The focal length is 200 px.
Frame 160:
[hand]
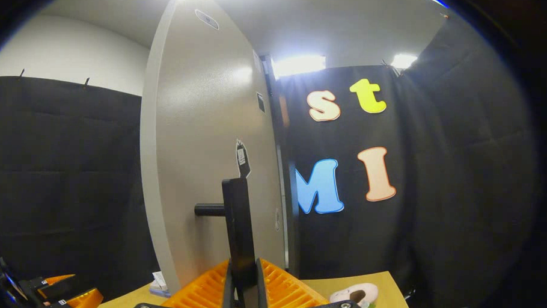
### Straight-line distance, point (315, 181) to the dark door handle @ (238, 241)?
0.828 m

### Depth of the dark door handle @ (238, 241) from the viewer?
0.114 m

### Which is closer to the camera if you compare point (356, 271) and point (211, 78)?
point (211, 78)

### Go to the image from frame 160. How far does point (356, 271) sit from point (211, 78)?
1.047 m

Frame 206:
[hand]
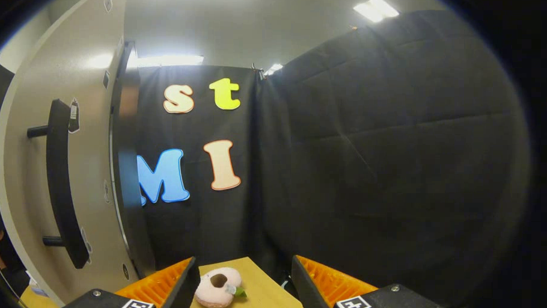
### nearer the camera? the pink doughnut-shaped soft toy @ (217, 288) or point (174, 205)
the pink doughnut-shaped soft toy @ (217, 288)

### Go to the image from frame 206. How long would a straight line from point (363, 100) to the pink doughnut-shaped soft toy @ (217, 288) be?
0.955 m

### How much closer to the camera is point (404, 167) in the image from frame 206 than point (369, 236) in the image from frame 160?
0.206 m

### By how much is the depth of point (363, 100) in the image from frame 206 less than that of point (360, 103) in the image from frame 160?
0.271 m

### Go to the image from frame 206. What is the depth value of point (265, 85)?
1.153 m

